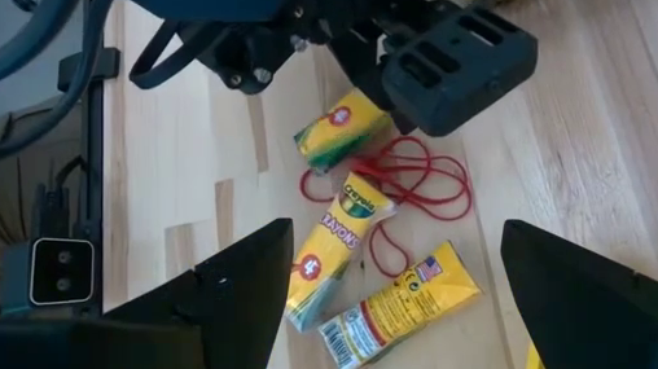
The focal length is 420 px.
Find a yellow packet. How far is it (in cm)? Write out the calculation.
Pixel: (434, 286)
Opposite edges: (333, 355), (463, 268)
Span in pixels = sqrt((463 - 333)**2 + (355 - 268)**2) = 156 px
Real span ~ 9.0 cm
Depth = focal length * real span / span in pixels = 420 * 9.0 / 156 = 24.2 cm
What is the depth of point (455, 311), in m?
0.25
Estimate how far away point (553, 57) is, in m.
0.27
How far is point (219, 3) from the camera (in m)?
0.12
